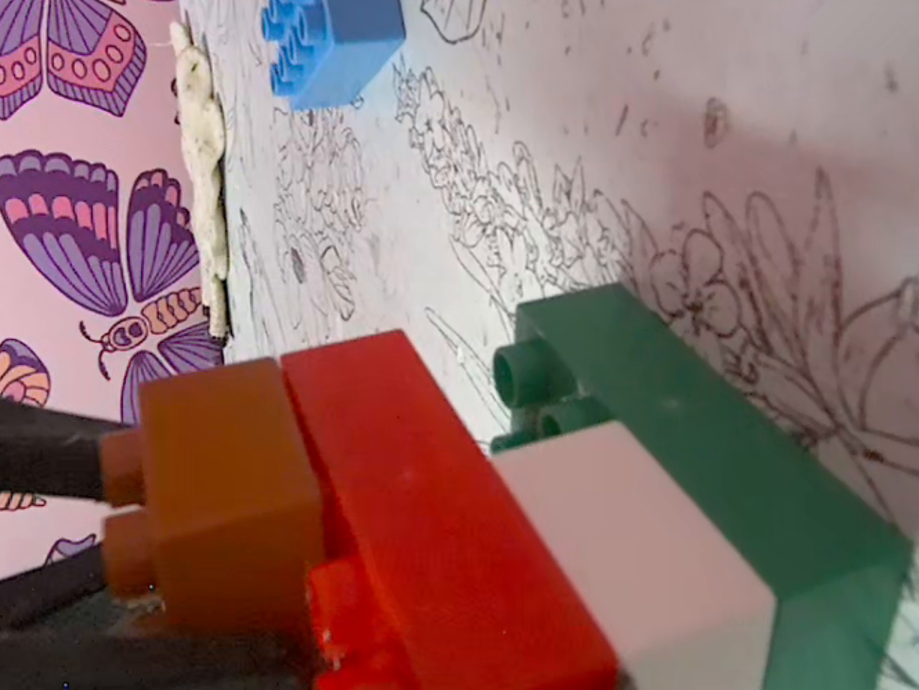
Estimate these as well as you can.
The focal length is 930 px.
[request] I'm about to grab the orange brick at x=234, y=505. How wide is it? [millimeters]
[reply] 21 millimeters
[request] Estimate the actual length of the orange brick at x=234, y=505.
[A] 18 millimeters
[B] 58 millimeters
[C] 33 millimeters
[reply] C
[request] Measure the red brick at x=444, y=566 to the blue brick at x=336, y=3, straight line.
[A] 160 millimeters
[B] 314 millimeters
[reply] A
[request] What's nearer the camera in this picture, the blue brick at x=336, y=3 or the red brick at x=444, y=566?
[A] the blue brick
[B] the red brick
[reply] B
